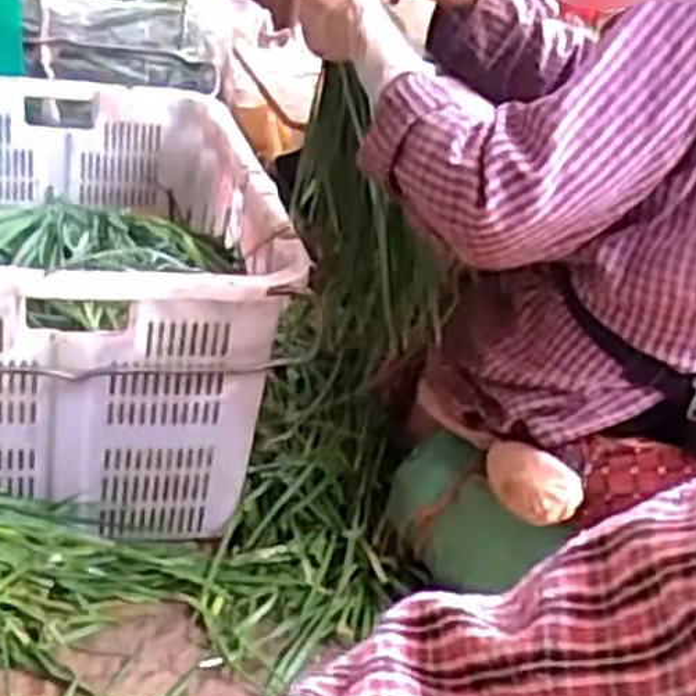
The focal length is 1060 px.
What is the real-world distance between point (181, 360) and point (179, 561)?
219 mm

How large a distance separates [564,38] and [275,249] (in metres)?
0.397

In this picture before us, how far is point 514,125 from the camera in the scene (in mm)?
846

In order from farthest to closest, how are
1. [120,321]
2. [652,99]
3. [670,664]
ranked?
[120,321], [652,99], [670,664]

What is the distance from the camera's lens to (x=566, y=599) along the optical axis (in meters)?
0.308

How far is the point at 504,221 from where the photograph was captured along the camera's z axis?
2.819 feet

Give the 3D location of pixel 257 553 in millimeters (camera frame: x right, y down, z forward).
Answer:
(-95, 215, 1109)

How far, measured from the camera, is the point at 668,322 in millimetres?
948

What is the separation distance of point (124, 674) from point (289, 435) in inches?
13.40

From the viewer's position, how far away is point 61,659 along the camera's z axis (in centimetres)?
95.9

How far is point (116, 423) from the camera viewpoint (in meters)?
1.021

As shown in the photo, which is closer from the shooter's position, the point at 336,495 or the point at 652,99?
the point at 652,99

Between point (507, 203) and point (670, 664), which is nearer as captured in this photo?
point (670, 664)

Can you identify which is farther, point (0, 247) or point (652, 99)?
point (0, 247)

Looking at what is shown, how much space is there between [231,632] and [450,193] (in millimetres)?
473

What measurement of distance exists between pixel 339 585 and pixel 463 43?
57.7cm

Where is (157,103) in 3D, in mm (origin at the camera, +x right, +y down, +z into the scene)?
(-258, -331, 1420)

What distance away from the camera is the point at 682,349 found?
3.177 feet

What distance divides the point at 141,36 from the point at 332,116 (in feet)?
1.625

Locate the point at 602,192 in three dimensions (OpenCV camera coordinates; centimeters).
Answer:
(20.2, -12.4, 86.4)

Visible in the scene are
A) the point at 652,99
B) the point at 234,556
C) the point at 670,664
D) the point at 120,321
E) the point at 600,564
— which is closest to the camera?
the point at 670,664

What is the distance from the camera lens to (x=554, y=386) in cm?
100.4

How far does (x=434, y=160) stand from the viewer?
0.870m
